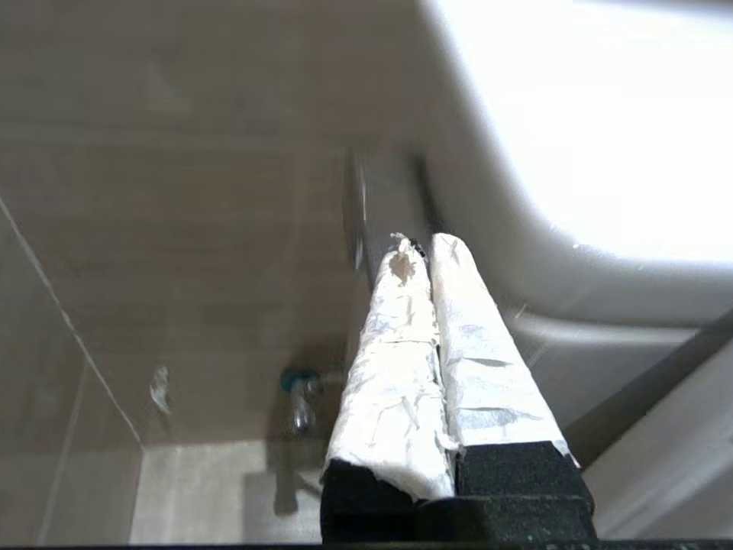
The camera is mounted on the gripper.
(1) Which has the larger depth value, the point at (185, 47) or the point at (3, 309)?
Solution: the point at (3, 309)
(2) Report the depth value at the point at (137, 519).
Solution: 27.9 in
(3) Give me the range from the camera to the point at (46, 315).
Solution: 19.3 in
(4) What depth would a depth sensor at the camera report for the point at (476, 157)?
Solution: 5.3 in
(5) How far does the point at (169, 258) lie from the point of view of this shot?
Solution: 18.4 in
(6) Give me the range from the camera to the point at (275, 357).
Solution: 24.7 in
